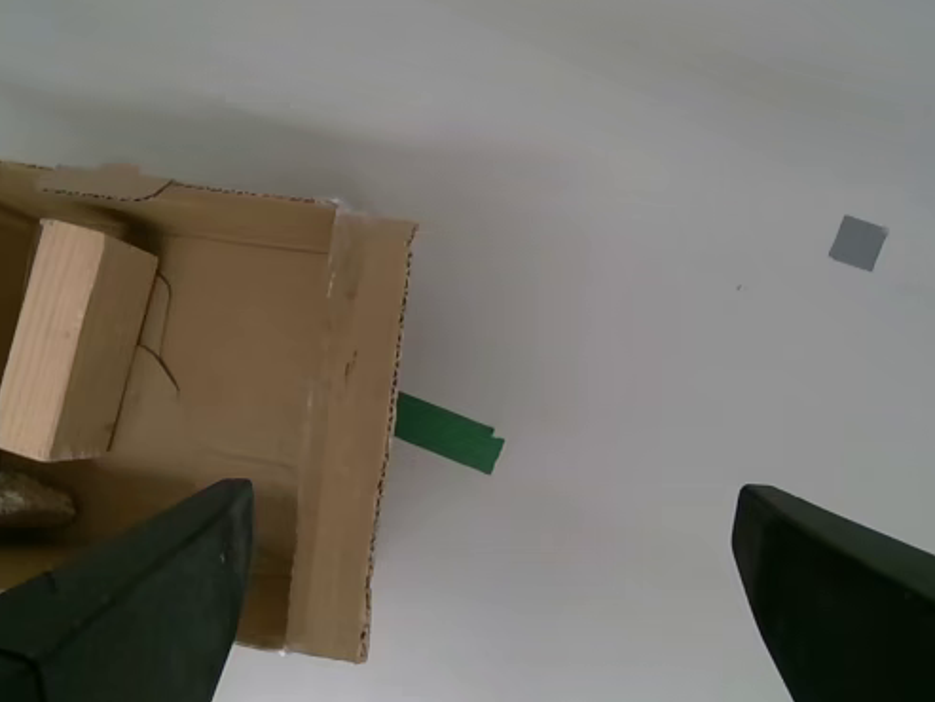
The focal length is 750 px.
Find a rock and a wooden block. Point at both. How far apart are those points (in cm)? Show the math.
Rock: pixel (8, 499), depth ≈ 39.6 cm
Wooden block: pixel (88, 289), depth ≈ 38.0 cm
Gap in the image plane ≈ 12.2 cm
Depth gap = 39.6 - 38.0 = 1.6 cm
Straight-line distance = sqrt(gap in the image plane^2 + depth gap^2) = sqrt(12.2^2 + 1.6^2) = 12.3 cm
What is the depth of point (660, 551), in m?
0.408
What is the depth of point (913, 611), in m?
0.072
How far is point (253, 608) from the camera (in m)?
0.369
